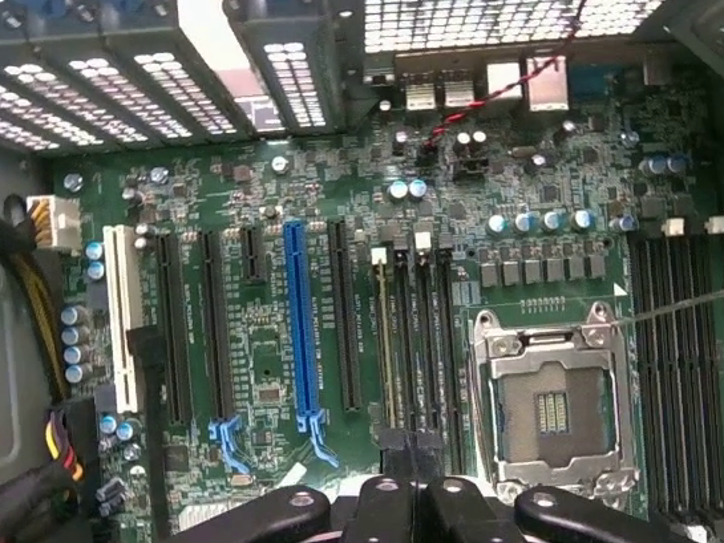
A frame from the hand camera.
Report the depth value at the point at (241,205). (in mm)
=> Estimated at 256 mm.
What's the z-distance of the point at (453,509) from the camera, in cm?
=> Around 9.8 cm.
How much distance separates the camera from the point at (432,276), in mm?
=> It's about 252 mm away.
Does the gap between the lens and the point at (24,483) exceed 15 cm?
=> Yep.
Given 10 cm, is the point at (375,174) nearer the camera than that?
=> Nope.
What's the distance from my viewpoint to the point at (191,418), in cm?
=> The point at (191,418) sits about 25.3 cm away.
